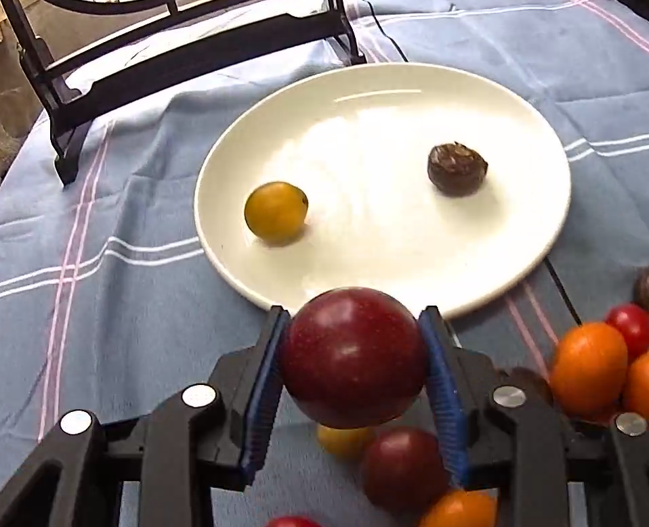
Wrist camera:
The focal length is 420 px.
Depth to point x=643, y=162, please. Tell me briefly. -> In this image, the depth of point x=643, y=162 is roughly 10.3 in.
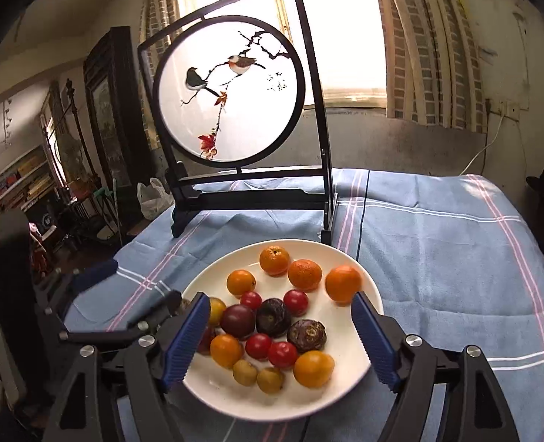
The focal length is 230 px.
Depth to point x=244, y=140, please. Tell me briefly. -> In this image, the depth of point x=244, y=140 is roughly 15.6 in.
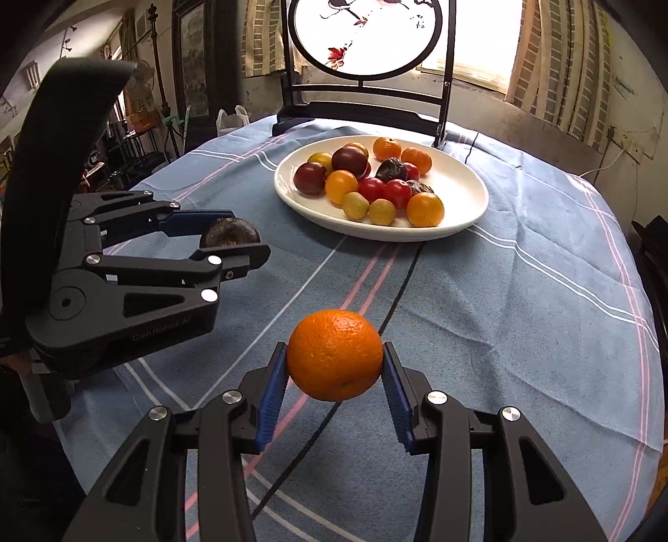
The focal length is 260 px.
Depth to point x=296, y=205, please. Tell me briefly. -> In this image, the depth of point x=296, y=205 is roughly 8.8 in.
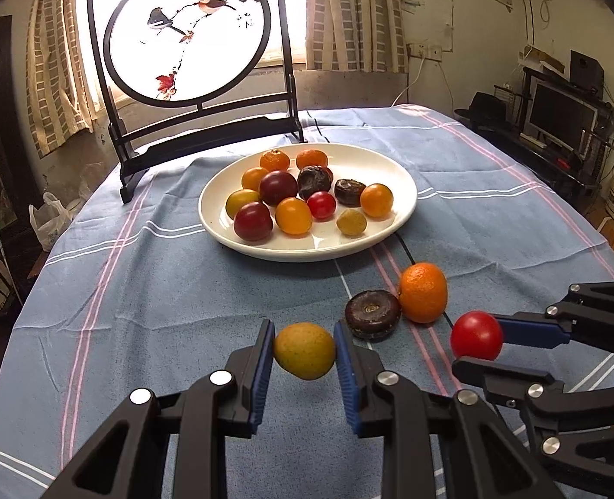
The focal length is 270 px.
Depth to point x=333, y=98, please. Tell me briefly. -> In this image, the depth of point x=333, y=98 is roughly 42.2 in.
